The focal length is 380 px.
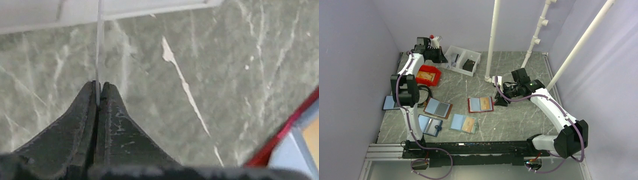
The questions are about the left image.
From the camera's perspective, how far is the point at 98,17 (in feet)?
0.761

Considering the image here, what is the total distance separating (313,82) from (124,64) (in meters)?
0.231

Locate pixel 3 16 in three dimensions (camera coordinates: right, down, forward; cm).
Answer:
(-9.1, -4.2, 20.9)

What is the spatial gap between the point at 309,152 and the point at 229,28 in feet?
0.512

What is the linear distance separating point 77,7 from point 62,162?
0.554 ft

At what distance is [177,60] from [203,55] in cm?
2.9

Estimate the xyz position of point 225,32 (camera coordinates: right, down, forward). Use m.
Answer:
(0.060, -0.053, 0.352)

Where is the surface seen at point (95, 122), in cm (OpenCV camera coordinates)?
(-1.7, 0.9, 10.1)

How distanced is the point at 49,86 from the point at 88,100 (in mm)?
161

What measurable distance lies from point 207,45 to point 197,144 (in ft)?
0.292

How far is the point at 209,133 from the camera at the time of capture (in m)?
0.355

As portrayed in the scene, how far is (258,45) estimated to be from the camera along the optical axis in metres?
0.376

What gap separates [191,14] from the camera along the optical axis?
0.329 meters

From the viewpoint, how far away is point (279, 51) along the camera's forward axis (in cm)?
39.3

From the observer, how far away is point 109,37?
0.950 ft

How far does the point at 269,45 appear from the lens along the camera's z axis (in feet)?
1.260

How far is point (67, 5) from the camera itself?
0.732ft

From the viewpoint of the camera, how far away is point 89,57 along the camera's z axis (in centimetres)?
28.2
